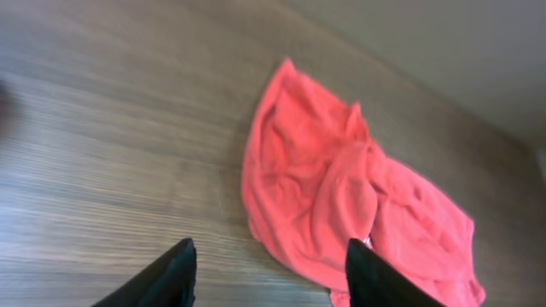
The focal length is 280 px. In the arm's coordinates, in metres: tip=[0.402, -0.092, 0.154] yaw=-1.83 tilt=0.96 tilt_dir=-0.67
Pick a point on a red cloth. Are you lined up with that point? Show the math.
Red cloth: pixel (330, 193)
Where the gripper would land if lowered vertically: (171, 261)
Offset right in the picture ≈ 0.123 m
Offset up in the picture ≈ 0.062 m
Picture right, in the arm's axes = (cos(yaw), sin(yaw)) = (cos(-1.83), sin(-1.83)) = (-0.256, -0.967)
Picture up, in the arm's axes = (-sin(yaw), cos(yaw)) = (0.967, -0.256)
Move = offset right × picture right + offset up × picture up = 0.123 × (-0.256, -0.967) + 0.062 × (0.967, -0.256) = (0.028, -0.135) m
Goal = tip + move = (0.402, -0.092) + (0.028, -0.135) = (0.430, -0.227) m
Length of the move = √(0.028² + (-0.135)²) = 0.138 m
Lined up (within 0.02 m)? 0.138 ≥ 0.02, so no
